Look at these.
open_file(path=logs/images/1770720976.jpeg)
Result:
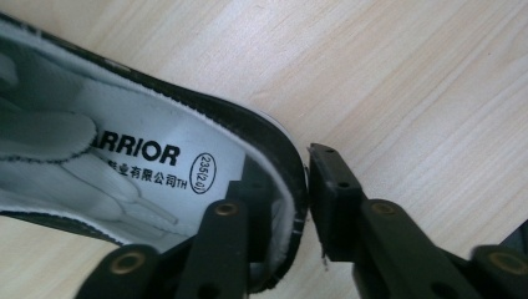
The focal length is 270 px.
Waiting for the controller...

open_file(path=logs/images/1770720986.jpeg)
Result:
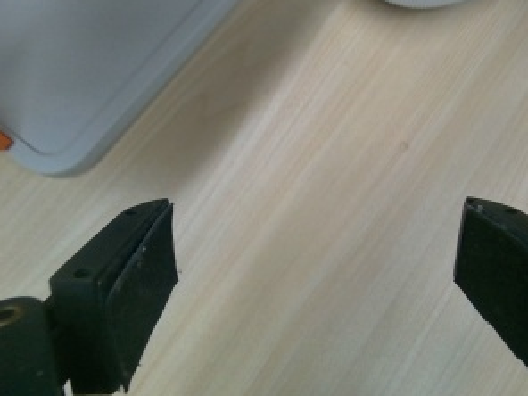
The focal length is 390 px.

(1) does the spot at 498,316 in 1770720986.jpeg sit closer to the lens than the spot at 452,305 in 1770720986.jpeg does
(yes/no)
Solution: yes
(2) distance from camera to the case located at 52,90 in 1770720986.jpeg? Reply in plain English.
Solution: 20.6 centimeters from the camera.
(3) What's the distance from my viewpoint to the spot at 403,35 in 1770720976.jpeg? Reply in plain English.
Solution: It's roughly 13.7 centimeters from the lens.
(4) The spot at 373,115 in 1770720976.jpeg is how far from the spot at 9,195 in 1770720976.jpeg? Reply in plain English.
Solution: Just about 17.4 centimeters.
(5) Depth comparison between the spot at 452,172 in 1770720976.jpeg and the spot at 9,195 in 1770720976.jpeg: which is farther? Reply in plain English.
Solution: Farther: the spot at 452,172 in 1770720976.jpeg
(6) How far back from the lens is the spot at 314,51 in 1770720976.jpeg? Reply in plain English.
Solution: That's 13.8 centimeters.
